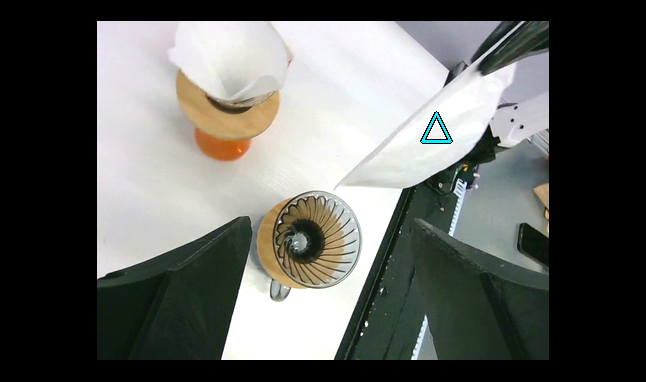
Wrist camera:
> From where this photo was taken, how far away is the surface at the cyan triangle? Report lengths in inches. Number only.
5.9
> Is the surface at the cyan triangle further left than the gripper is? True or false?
false
